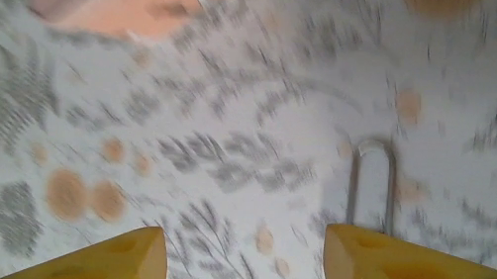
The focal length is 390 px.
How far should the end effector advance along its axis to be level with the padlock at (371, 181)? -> Around 4.1 inches.
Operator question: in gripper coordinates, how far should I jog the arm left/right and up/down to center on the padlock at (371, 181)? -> Right by 2.9 inches; down by 2.4 inches.
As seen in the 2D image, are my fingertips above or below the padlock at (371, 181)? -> Below.
